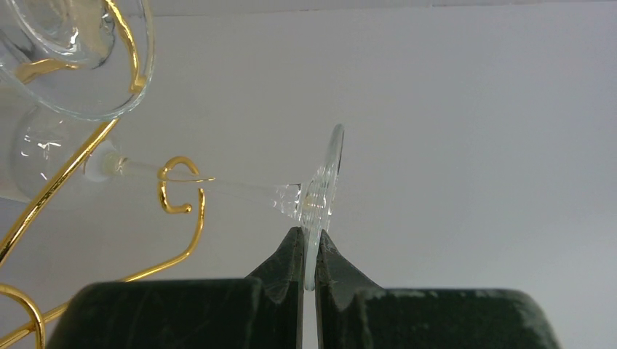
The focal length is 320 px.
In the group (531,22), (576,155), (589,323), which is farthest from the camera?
(531,22)

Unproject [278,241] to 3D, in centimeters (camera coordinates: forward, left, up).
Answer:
(33.1, 3.8, -6.6)

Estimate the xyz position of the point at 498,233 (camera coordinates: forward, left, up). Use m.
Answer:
(0.320, -0.188, -0.056)

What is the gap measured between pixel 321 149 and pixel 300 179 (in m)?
0.043

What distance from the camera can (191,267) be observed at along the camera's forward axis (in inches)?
13.05

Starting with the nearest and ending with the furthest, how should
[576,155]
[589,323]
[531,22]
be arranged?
1. [589,323]
2. [576,155]
3. [531,22]

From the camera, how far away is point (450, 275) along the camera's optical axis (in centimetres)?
30.8

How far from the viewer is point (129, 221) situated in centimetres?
35.3

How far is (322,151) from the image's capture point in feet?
1.170

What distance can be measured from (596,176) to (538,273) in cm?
12.6

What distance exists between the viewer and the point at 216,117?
38.4 centimetres

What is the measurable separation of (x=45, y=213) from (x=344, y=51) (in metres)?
0.406

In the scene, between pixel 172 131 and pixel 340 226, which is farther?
pixel 172 131

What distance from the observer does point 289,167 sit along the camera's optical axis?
1.160 ft

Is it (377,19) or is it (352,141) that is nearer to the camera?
(352,141)

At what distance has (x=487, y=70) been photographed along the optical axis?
370 mm

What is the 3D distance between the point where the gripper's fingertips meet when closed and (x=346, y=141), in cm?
22.3

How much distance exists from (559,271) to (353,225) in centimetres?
20.8

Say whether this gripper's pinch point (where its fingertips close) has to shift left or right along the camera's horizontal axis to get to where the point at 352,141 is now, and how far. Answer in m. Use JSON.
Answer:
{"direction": "right", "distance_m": 0.045}

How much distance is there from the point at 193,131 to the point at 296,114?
0.414 feet

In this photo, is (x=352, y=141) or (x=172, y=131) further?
(x=172, y=131)

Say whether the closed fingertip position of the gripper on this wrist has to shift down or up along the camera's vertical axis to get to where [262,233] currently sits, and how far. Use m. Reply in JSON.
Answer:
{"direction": "down", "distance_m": 0.032}

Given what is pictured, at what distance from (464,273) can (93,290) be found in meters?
0.336

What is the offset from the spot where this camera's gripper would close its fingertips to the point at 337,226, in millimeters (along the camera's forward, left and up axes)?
(181, -26, -23)

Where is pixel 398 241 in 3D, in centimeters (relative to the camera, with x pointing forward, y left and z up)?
(31.9, -8.5, -6.3)

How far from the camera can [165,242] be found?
13.43 inches

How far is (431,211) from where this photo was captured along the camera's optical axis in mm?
328
